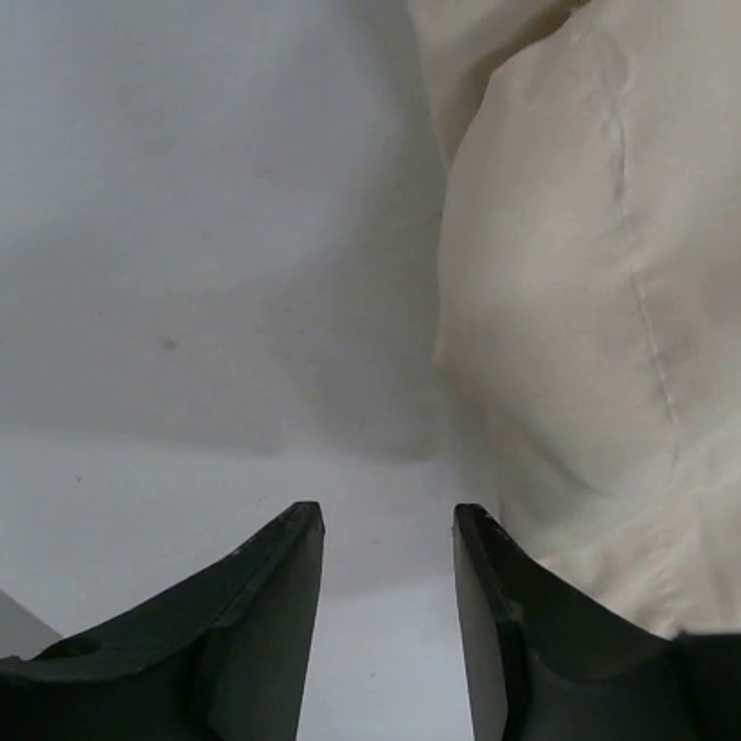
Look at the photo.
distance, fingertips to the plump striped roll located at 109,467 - Not in frame
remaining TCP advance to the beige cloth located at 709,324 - 0.021 m
